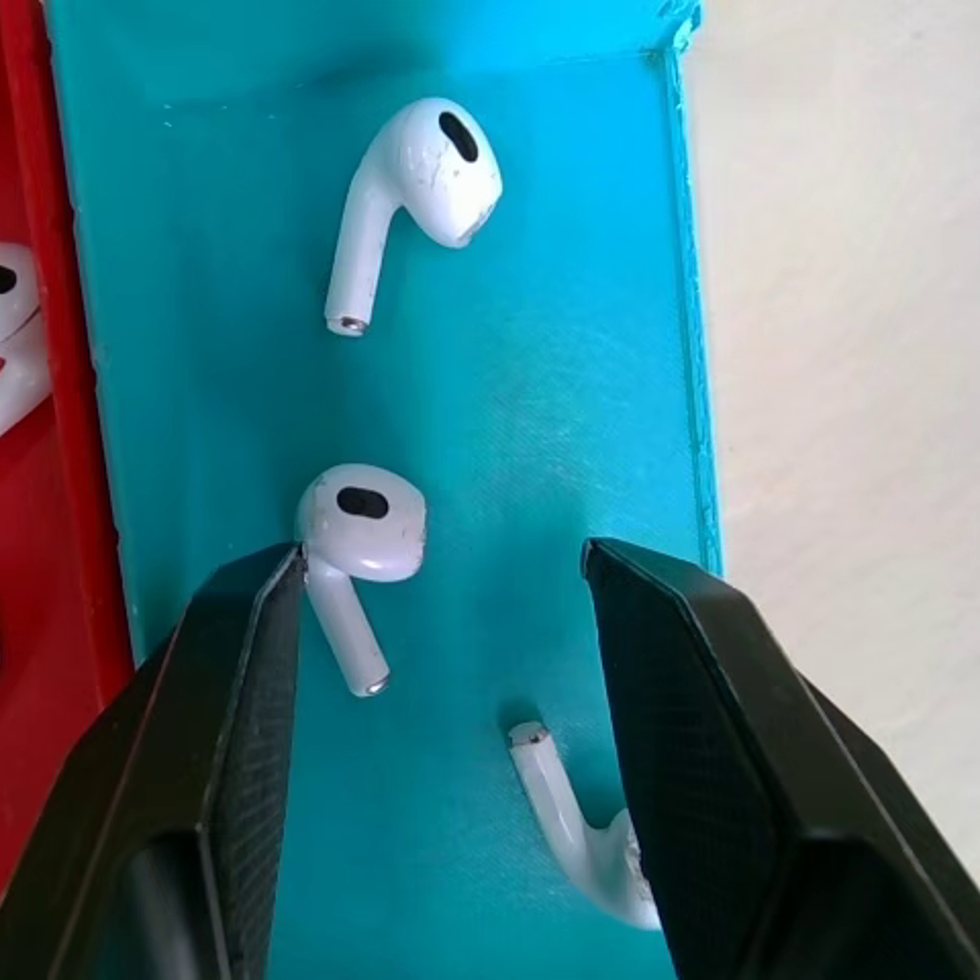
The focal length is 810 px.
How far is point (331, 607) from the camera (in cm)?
11.0
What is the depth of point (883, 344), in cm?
12.3
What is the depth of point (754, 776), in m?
0.060
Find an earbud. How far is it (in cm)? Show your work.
Position in the image: (431, 164)
Edge pixels: (324, 311), (475, 123)
Apparent size = √((475 − 324)² + (311 − 123)²) = 241 px
Actual size ≈ 3.1 cm
Depth = focal length × actual size ÷ apparent size = 810 × 3.1 ÷ 241 = 10.4 cm
